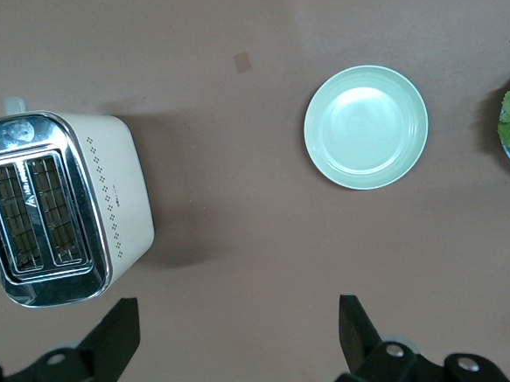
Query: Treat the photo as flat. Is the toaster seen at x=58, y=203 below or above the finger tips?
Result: In the photo, the toaster seen at x=58, y=203 is above the finger tips.
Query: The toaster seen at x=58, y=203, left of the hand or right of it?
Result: Left, judging by the image.
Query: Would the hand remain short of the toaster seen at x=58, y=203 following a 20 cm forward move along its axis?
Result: Yes.
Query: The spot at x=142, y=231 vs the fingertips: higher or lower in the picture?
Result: In the picture, the spot at x=142, y=231 appears higher than the fingertips.
